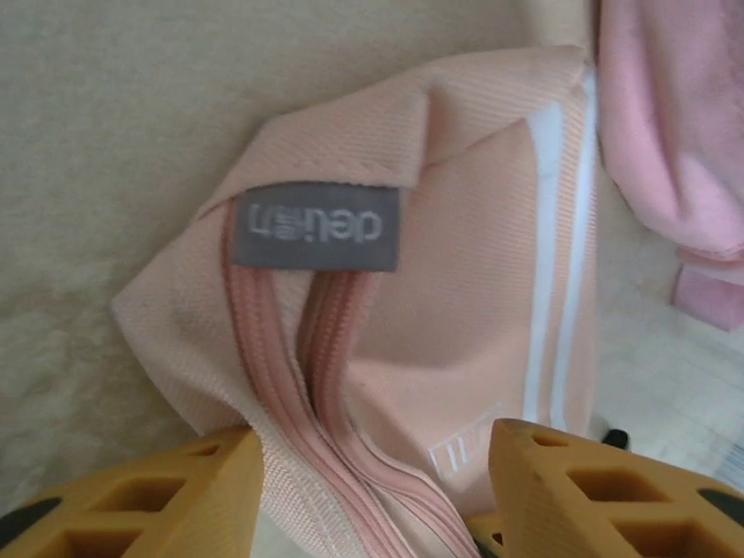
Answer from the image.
Locate the grey label and estimate the distance from the camera (mm). Not visible? Then just say "skip".
Answer:
(316, 227), 68 mm
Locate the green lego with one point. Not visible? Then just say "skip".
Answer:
skip
